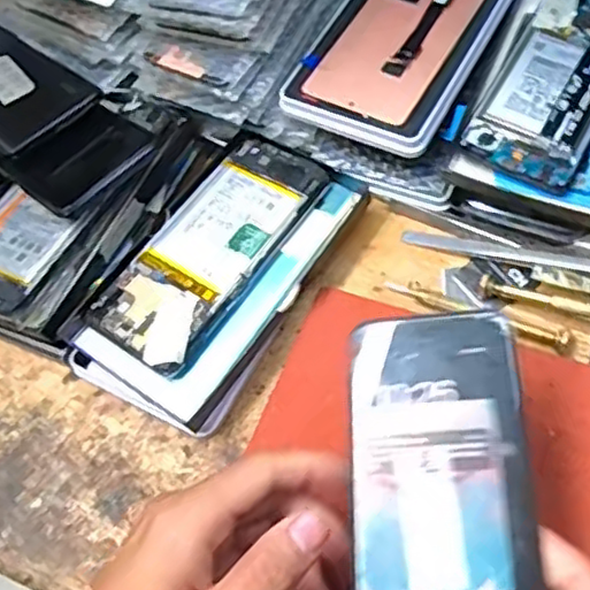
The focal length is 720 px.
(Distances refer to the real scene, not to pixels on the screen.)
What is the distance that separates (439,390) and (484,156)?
0.531 feet

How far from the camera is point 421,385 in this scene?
328mm

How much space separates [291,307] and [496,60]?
208 millimetres

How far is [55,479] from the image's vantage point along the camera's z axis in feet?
1.381

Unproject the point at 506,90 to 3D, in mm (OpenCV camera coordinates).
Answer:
(129, -125, 420)

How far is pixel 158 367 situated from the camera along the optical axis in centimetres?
40.7

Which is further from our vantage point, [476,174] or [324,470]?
[476,174]

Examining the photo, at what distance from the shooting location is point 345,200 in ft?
1.491

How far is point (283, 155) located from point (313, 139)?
24mm

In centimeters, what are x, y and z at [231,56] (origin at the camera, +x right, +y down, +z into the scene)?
(-3.9, -14.8, 43.9)

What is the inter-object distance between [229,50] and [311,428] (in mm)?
234

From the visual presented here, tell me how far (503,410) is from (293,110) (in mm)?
232

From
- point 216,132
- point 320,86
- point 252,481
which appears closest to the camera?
point 252,481

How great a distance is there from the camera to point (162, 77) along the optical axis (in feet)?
1.559

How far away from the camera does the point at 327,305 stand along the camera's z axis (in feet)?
1.418

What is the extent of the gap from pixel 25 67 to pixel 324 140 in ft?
0.693

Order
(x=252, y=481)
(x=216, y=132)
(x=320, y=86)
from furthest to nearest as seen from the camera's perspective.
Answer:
(x=216, y=132)
(x=320, y=86)
(x=252, y=481)

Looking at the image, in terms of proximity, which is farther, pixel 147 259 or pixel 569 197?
pixel 147 259

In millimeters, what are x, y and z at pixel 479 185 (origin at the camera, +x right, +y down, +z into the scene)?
(112, -66, 424)

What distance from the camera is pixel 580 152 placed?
398mm

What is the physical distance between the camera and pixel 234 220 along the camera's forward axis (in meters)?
0.443

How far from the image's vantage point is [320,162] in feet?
1.539
